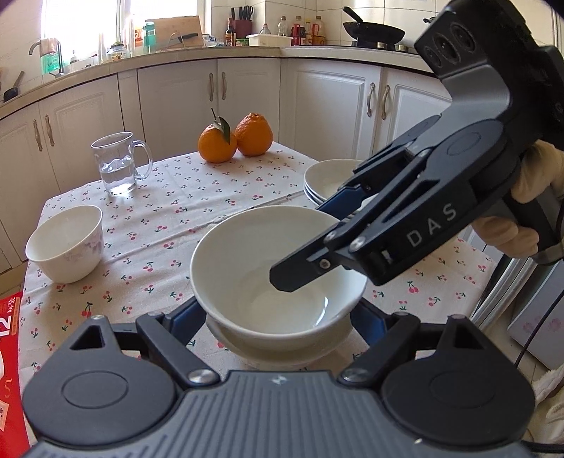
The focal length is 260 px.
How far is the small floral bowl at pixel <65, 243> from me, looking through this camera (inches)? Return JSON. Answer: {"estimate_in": 9.9}
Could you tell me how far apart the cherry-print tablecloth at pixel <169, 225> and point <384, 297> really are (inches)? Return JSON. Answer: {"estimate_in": 10.9}
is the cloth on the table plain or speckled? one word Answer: Speckled
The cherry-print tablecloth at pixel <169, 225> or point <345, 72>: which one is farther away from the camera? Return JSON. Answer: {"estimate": "point <345, 72>"}
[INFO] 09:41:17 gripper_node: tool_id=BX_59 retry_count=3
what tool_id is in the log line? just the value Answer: BX_59
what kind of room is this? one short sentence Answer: It's a kitchen with light-colored cabinets.
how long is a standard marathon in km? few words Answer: About 42.2 km
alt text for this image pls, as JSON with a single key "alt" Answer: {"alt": "A black gripper holding a white bowl over a kitchen table, with two oranges and a glass mug behind it"}
